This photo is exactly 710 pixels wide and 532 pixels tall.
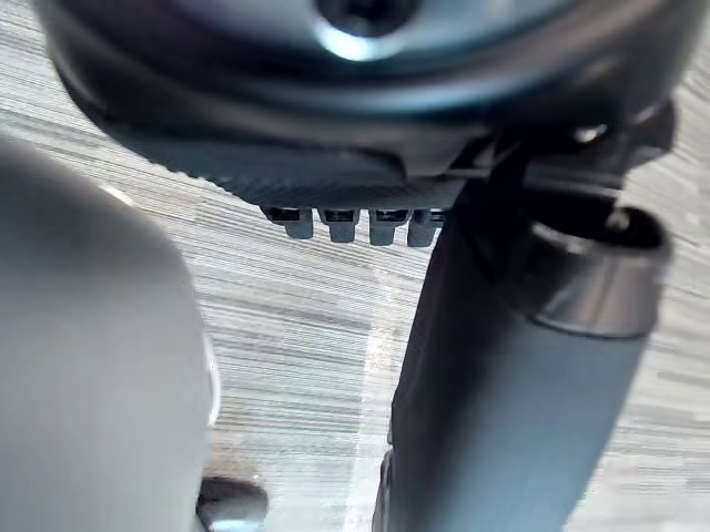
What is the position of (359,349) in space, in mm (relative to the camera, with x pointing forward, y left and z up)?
(608, 17, -121)

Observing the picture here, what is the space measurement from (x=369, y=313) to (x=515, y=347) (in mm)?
577

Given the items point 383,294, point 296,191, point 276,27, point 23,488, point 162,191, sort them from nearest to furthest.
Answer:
1. point 276,27
2. point 296,191
3. point 23,488
4. point 162,191
5. point 383,294

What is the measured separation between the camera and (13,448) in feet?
0.345

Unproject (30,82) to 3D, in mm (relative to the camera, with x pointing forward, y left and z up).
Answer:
(454, 483, 289)

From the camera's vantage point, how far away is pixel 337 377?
0.588 meters

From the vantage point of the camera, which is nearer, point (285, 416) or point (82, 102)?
point (82, 102)

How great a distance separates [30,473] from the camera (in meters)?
0.109

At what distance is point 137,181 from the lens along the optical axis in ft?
1.617

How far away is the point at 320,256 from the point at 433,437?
21.66 inches

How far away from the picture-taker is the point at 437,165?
0.180 ft

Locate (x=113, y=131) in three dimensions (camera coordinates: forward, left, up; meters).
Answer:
(0.063, 0.049, 0.030)

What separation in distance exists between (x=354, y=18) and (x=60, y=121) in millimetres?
637

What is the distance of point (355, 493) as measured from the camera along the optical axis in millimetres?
586

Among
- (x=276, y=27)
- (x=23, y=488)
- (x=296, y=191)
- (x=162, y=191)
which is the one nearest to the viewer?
(x=276, y=27)

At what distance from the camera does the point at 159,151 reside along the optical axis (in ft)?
0.213

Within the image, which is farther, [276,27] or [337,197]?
[337,197]

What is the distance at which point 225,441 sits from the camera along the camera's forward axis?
515mm

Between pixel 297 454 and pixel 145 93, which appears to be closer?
pixel 145 93

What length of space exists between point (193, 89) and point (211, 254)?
0.521 metres

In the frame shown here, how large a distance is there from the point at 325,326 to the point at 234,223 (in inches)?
9.09

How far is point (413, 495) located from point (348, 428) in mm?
570

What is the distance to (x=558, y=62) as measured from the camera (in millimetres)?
40
